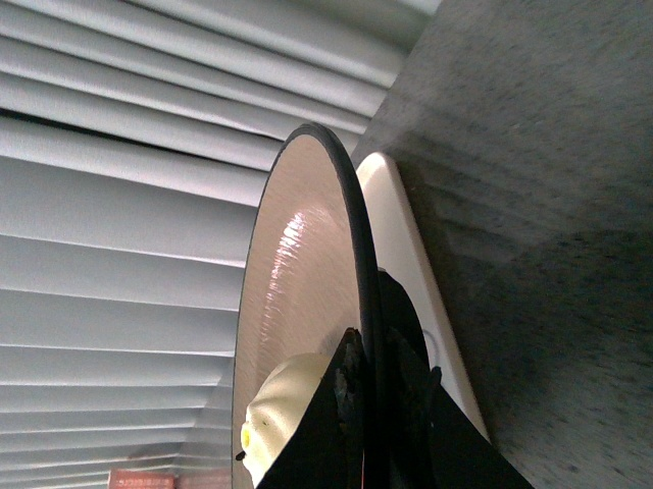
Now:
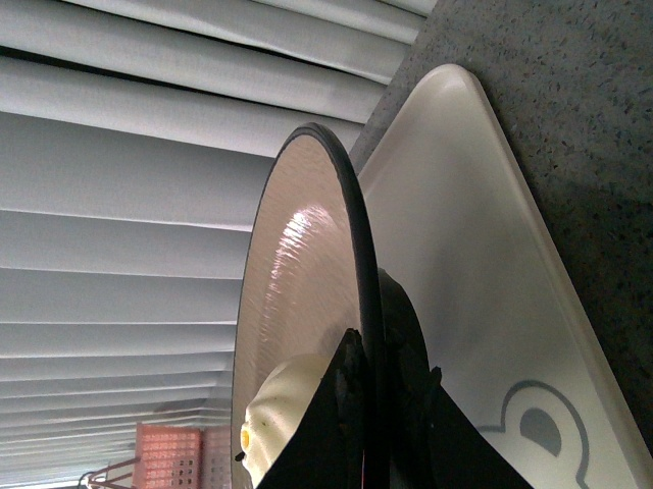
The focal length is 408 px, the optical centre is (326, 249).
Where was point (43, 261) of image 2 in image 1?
[69, 286]
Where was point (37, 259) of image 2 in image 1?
[64, 284]
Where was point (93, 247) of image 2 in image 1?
[112, 276]
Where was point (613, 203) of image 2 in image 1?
[449, 228]
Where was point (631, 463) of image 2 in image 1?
[445, 349]
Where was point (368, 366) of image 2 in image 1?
on the gripper
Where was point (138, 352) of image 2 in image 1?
[128, 383]
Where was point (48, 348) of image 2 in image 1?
[47, 375]
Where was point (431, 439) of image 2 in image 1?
on the gripper
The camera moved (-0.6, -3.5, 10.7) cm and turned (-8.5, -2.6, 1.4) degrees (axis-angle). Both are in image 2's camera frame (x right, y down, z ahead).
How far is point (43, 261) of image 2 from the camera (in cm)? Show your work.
Match in image 1: (69, 286)
Lens distortion: small
Without the rotation = (69, 286) rotated by (8.5, 2.6, -1.4) degrees = (95, 231)
Parallax in x = 95 - 43 = 52 px
Pixels from centre = 95 - 326 = -231 px
Depth = (focal length * move right - pixels from centre * move ahead) / parallax = (408 * (-0.6) - (-231) * 10.7) / 52 = (-244.8 - (-2471.7)) / 52 = 2226.9 / 52 = 42.8 cm
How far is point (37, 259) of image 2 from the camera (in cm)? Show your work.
Match in image 1: (64, 284)
Lens distortion: small
Without the rotation = (64, 284) rotated by (8.5, 2.6, -1.4) degrees = (90, 229)
Parallax in x = 90 - 37 = 53 px
Pixels from centre = 90 - 326 = -236 px
Depth = (focal length * move right - pixels from centre * move ahead) / parallax = (408 * (-0.6) - (-236) * 10.7) / 53 = (-244.8 - (-2525.2)) / 53 = 2280.4 / 53 = 43.0 cm
